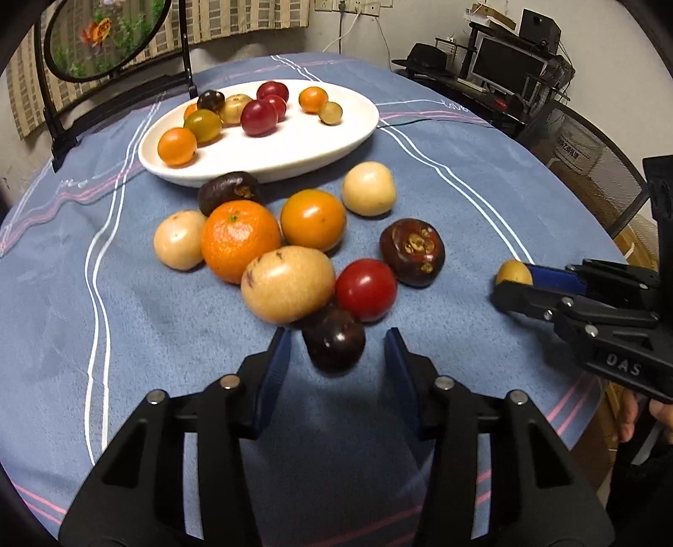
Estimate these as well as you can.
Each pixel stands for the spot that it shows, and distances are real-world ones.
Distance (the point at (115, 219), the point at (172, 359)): 161 millimeters.
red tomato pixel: (366, 290)
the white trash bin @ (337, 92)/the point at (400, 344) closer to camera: Not in the image.
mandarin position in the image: (240, 240)
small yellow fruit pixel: (513, 274)
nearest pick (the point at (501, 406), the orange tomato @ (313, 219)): The point at (501, 406).
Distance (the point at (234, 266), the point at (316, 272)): 44 millimeters.
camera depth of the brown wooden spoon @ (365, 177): Brown wooden spoon not visible.
